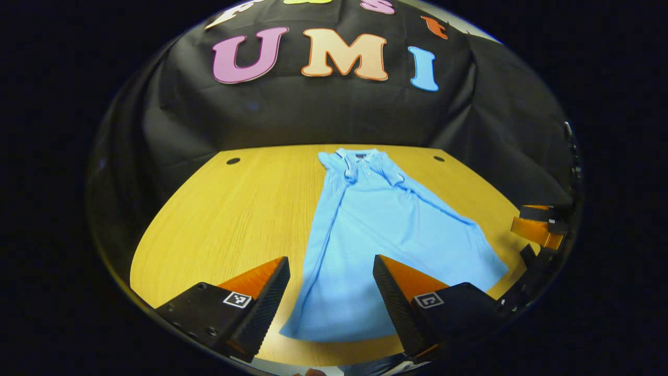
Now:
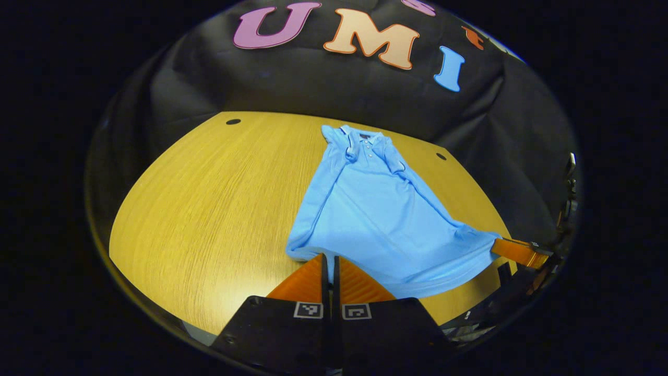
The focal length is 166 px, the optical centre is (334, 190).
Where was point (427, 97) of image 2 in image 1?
[410, 103]
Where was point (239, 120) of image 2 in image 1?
[238, 159]
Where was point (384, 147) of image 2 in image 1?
[381, 163]
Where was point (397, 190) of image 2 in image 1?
[401, 201]
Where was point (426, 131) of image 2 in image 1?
[418, 137]
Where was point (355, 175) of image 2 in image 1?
[357, 195]
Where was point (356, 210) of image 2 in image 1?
[363, 228]
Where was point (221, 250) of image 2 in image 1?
hidden
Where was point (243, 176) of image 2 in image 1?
[252, 212]
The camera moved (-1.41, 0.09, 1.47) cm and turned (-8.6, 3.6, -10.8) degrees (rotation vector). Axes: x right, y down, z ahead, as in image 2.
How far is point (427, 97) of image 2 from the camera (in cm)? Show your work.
In image 1: (410, 103)
Lens distortion: too large to triangulate
Depth ≈ 49.3 cm
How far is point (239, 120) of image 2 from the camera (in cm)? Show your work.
In image 1: (238, 159)
Lens distortion: too large to triangulate
Depth ≈ 45.0 cm
